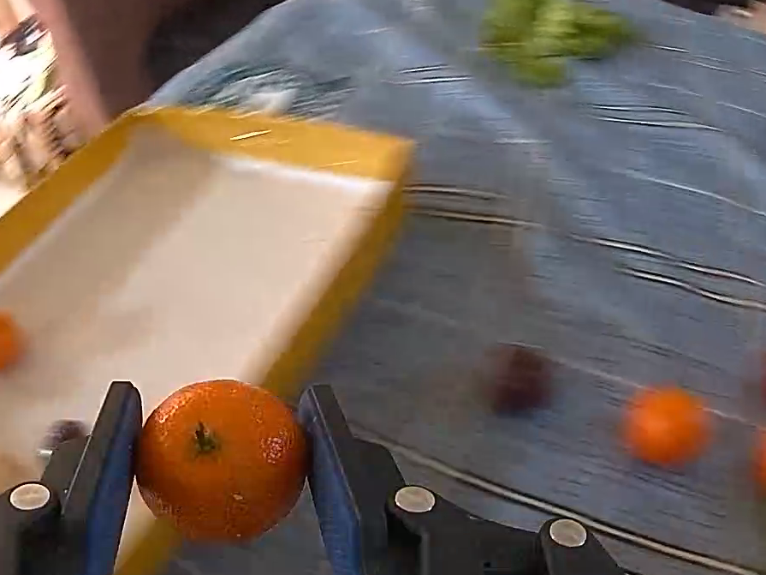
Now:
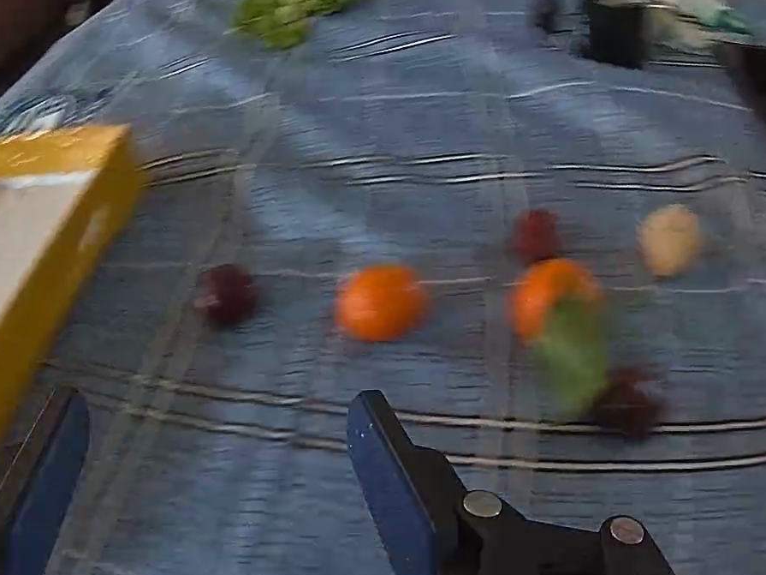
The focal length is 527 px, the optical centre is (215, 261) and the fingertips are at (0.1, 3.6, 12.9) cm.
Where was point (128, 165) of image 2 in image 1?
[401, 185]
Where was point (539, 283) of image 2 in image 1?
out of view
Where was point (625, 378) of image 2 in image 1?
out of view
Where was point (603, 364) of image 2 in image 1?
out of view
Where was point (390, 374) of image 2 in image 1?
[658, 501]
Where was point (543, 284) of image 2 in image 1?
out of view
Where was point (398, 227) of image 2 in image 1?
[671, 338]
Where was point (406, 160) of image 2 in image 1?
[679, 262]
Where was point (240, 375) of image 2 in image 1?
[521, 474]
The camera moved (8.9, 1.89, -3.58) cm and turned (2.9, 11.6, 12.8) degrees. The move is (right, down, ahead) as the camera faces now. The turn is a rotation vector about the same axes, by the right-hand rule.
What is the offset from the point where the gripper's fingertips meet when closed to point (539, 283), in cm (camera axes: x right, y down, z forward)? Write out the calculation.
Match in image 1: out of view, so can't triangulate
Depth by eye ≈ 17.7 cm
Right of the camera ≈ 12.6 cm
Down from the camera ≈ 0.9 cm
Offset = (right, down, depth) − fingertips = (12.6, 0.9, 17.7) − (0.1, 3.6, 12.9) = (12.5, -2.7, 4.8) cm
Between the fingers? no
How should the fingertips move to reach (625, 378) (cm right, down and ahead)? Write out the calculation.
Match in image 1: out of view, so can't triangulate
Depth by eye ≈ 14.2 cm
Right of the camera ≈ 14.6 cm
Down from the camera ≈ 4.2 cm
Offset = (right, down, depth) − fingertips = (14.6, 4.2, 14.2) − (0.1, 3.6, 12.9) = (14.5, 0.6, 1.3) cm
Between the fingers? no
